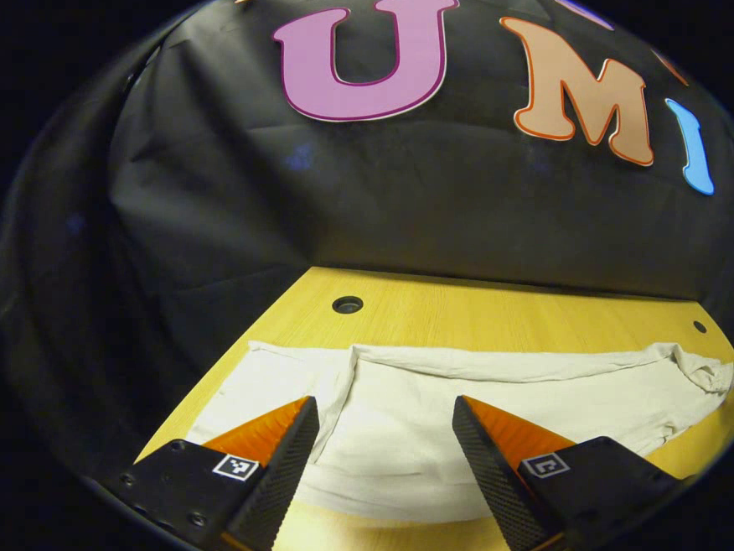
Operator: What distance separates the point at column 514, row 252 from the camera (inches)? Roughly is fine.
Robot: About 19 inches
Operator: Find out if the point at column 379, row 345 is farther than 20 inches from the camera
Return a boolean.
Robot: False
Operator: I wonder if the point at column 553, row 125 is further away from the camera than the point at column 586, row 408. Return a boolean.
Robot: True
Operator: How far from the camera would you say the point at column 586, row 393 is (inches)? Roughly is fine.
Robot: About 9 inches
